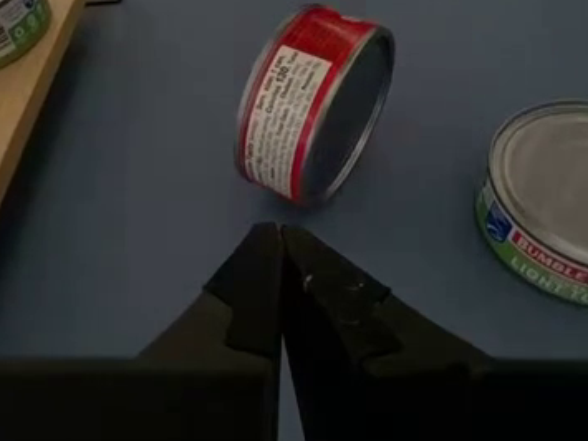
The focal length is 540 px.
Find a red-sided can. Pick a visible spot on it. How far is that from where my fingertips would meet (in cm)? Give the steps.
Where the fingertips would meet: pixel (287, 252), depth ≈ 11.0 cm
Red-sided can: pixel (315, 105), depth ≈ 19.9 cm
Forward = object depth - fingertip depth = 19.9 - 11.0 = 8.9 cm
Right of the fingertips ≈ 1.9 cm
Down from the fingertips ≈ -3.9 cm
Total distance = sqrt(forward^2 + right^2 + down^2) = sqrt(8.9^2 + 1.9^2 + (-3.9)^2) = 9.9 cm
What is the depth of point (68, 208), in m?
0.28
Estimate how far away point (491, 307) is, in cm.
21.9
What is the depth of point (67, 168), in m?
0.29
